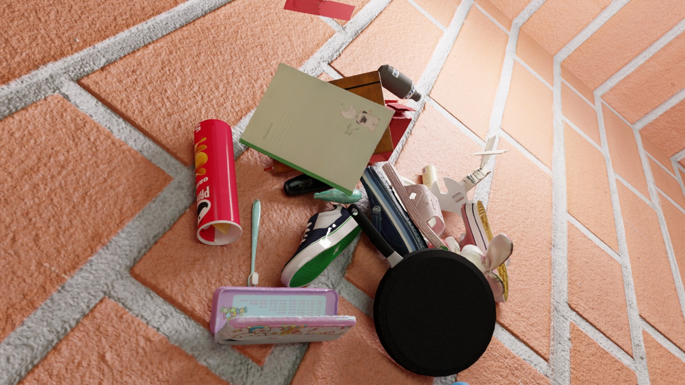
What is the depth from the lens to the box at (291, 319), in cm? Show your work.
Opposite edges: (210, 317), (355, 318)
Actual size across the view ≈ 21.9 cm
Size in the image = √((355 − 210)² + (318 − 317)²) = 145 px
Focal length ≈ 490 px
Depth = focal length × actual size / size in the image = 490 × 21.9 / 145 = 74.0 cm
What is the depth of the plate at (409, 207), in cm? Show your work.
Opposite edges: (385, 167), (429, 237)
Actual size across the view ≈ 18.8 cm
Size in the image = √((429 − 385)² + (237 − 167)²) = 83 px
Depth = focal length × actual size / size in the image = 490 × 18.8 / 83 = 111.0 cm
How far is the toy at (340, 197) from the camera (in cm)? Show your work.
Opposite edges: (313, 196), (361, 196)
Actual size across the view ≈ 9.4 cm
Size in the image = 361 − 313 = 48 px
Depth = focal length × actual size / size in the image = 490 × 9.4 / 48 = 96.0 cm
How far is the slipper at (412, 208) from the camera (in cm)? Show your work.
Opposite edges: (383, 165), (440, 248)
Actual size across the view ≈ 20.9 cm
Size in the image = √((440 − 383)² + (248 − 165)²) = 101 px
Depth = focal length × actual size / size in the image = 490 × 20.9 / 101 = 101.4 cm
